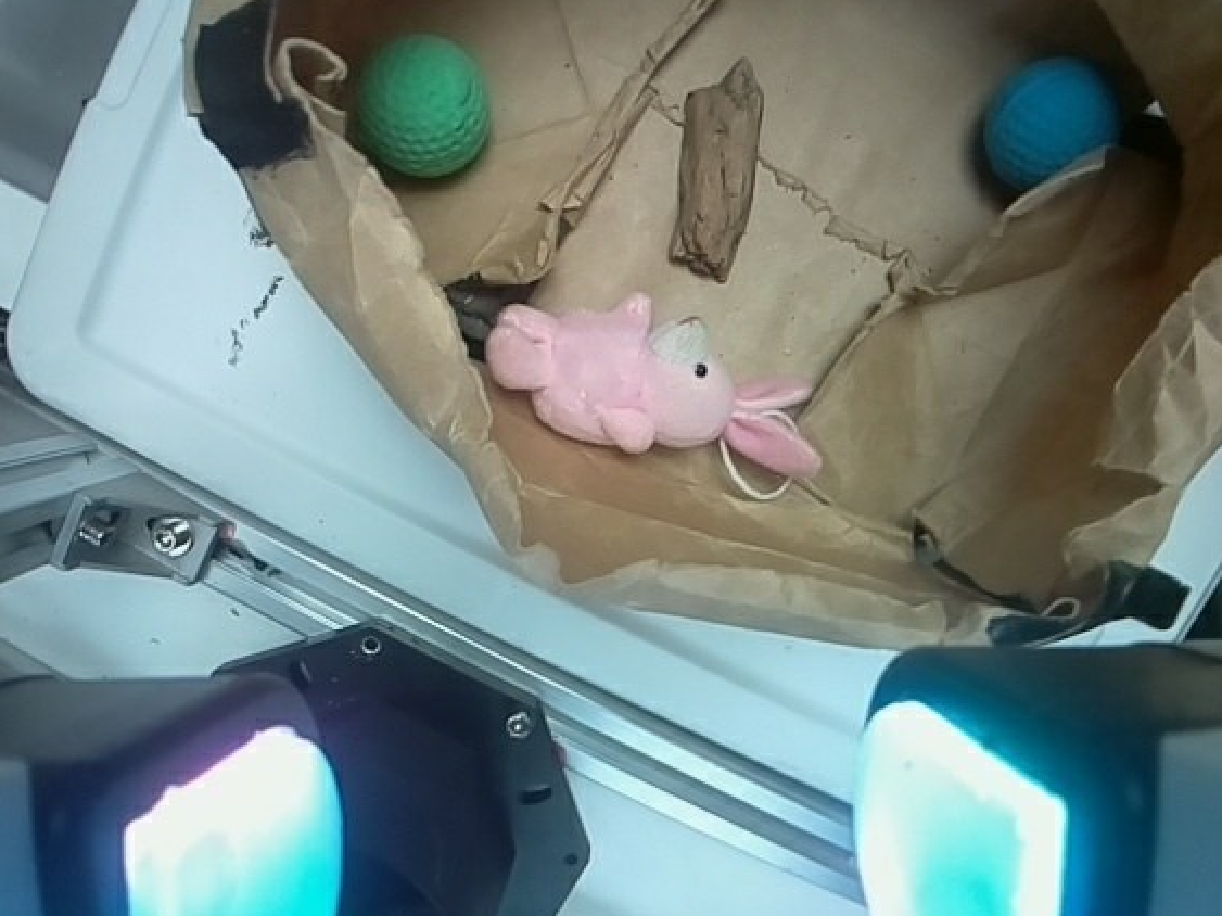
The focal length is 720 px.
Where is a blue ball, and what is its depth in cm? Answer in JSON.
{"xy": [1049, 122], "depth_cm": 19.6}
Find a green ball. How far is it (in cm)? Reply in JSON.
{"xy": [424, 105], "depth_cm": 19.7}
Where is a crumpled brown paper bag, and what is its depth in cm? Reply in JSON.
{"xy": [1188, 328], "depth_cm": 14.5}
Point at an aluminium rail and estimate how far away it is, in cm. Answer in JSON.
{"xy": [14, 554], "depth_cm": 20.6}
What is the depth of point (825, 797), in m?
0.267
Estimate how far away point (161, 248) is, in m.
0.241
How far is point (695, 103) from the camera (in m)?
0.224
